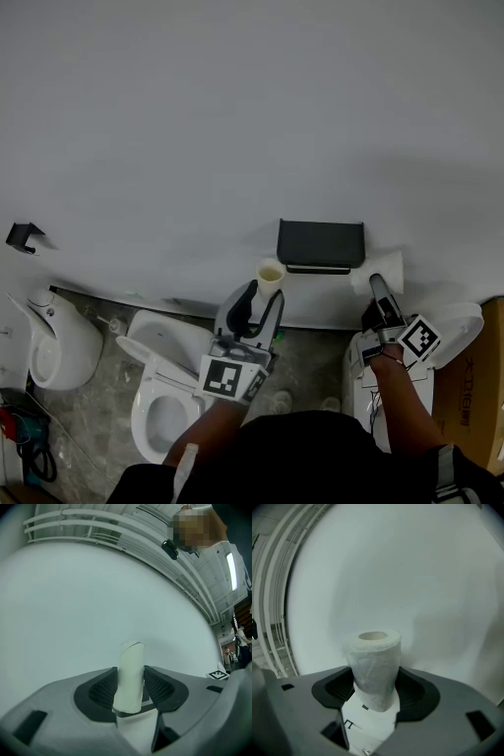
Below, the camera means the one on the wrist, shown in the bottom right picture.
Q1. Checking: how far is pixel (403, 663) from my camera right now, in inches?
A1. About 7.8 inches from the camera.

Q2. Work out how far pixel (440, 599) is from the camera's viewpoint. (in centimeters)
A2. Somewhere near 14.2 centimeters.

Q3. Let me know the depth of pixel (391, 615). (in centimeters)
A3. The camera is 19.0 centimeters from pixel (391, 615).

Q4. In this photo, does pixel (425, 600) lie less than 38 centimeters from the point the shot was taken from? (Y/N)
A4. Y

